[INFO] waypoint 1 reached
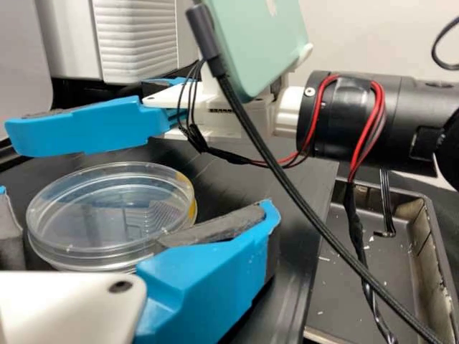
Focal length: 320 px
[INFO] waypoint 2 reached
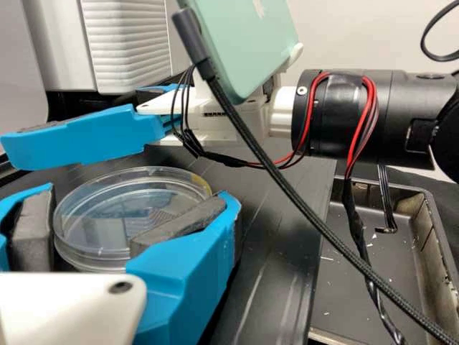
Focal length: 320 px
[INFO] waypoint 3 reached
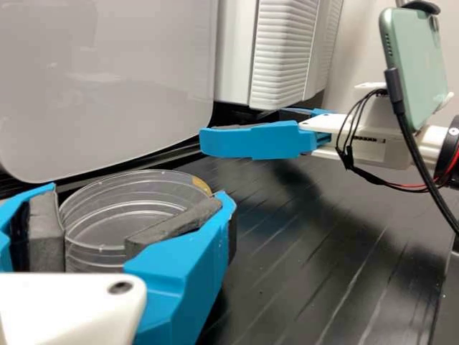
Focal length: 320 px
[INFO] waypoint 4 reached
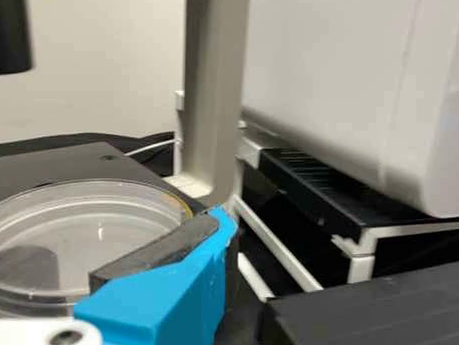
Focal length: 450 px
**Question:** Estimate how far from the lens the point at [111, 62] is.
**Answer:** From where the picture was taken, the point at [111, 62] is about 86.8cm away.

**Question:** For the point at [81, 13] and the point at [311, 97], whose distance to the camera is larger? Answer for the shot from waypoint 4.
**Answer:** Comparing the point at [81, 13] with the point at [311, 97], the object at greater depth is the point at [81, 13].

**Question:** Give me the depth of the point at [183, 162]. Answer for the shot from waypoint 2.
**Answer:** The point at [183, 162] has a depth from the camera of 29.0cm.

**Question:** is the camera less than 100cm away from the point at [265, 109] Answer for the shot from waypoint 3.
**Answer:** Yes

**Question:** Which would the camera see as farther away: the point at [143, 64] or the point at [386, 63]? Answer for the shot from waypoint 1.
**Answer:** Ranking the point at [143, 64] and the point at [386, 63] by depth, the farther comes out as the point at [386, 63].

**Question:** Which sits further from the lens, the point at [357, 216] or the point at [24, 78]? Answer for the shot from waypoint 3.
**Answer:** Of the point at [24, 78] and the point at [357, 216], the camera is farther from the point at [357, 216].

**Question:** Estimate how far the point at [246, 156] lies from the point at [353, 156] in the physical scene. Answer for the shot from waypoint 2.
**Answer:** The segment joining the point at [353, 156] and the point at [246, 156] has a length of 15.0cm.

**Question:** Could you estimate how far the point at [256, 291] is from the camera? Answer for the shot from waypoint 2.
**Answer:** The z-distance from the camera to the point at [256, 291] is 15.3cm.

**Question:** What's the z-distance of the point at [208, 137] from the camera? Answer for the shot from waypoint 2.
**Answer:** From the lens, the point at [208, 137] is about 21.5cm away.

